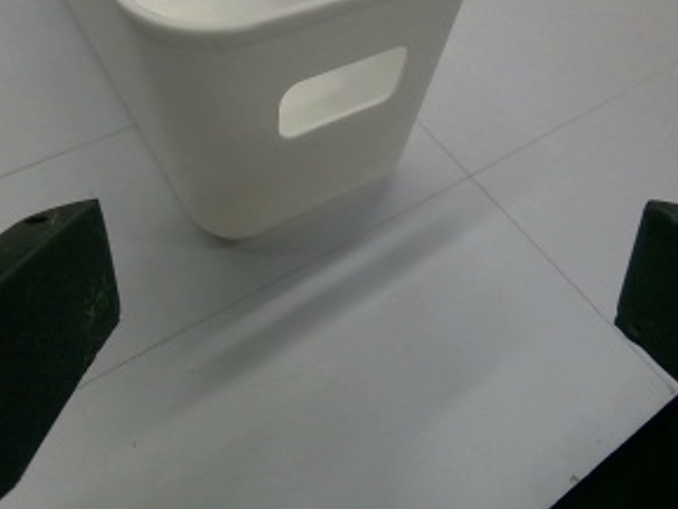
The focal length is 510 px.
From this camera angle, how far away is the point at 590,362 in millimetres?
176

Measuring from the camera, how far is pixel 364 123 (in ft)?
0.525

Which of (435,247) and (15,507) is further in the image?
(435,247)

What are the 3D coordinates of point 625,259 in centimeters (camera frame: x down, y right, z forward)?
(0.2, 11.2, 19.9)

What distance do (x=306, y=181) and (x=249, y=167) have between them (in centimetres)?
2.7

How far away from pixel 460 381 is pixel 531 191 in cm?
9.1

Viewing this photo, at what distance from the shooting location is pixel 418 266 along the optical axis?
0.189m

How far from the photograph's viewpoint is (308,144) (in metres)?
0.152

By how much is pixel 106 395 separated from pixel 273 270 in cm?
6.7

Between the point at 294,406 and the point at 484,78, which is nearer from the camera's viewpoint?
the point at 294,406

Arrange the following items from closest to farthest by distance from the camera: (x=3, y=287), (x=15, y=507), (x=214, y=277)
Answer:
(x=3, y=287)
(x=15, y=507)
(x=214, y=277)

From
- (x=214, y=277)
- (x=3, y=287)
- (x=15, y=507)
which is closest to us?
(x=3, y=287)

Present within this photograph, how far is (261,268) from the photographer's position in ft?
0.599

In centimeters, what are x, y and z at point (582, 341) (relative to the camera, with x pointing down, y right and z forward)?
(3.1, 8.6, 18.0)

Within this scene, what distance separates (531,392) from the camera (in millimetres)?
168

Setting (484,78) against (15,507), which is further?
(484,78)

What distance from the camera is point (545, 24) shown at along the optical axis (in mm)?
272

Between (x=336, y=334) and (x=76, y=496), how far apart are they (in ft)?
0.294

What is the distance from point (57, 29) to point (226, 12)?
7.9 centimetres

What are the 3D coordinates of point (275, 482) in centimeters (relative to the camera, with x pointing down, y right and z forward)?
(6.6, -1.8, 14.7)

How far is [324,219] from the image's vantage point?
0.196m

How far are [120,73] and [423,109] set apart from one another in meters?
0.127

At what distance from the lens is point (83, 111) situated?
21.3 centimetres
